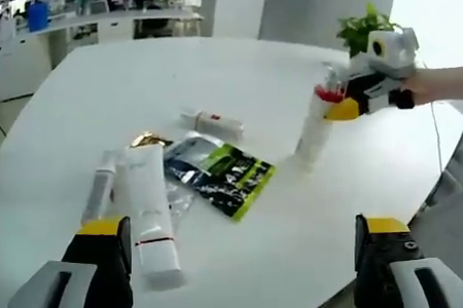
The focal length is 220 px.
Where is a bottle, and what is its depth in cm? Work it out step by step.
Pixel: (209, 123)
Endpoints: (181, 116), (242, 133)
Size in pixels = √((242 - 181)² + (133 - 116)²) = 63 px
True size ≈ 11.4 cm
Depth = focal length · true size / size in pixels = 220 · 11.4 / 63 = 39.8 cm
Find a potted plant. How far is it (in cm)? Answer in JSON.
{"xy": [355, 29], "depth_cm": 87.8}
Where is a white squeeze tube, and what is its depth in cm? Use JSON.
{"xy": [143, 176], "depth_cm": 24.2}
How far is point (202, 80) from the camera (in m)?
0.582
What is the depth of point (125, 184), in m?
0.240
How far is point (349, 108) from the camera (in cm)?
26.8
